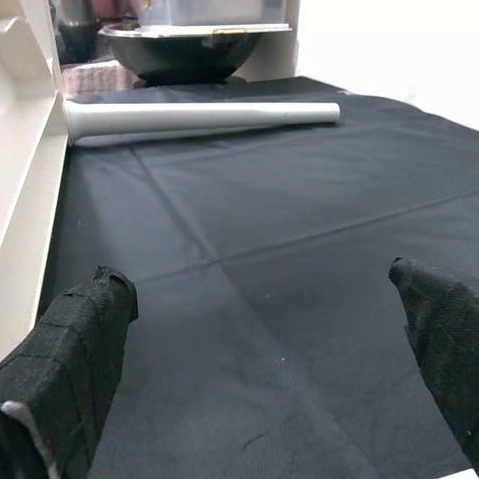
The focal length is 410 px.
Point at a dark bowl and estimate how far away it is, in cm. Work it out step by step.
Pixel: (207, 59)
Edges: (112, 52), (245, 61)
Apparent size = √((245 - 112)² + (61 - 52)²) = 133 px
Physical size ≈ 29.9 cm
Distance = focal length × physical size / apparent size = 410 × 29.9 / 133 = 92.2 cm
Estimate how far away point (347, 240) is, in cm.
35.1
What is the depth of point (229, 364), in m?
0.24
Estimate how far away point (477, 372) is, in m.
0.07
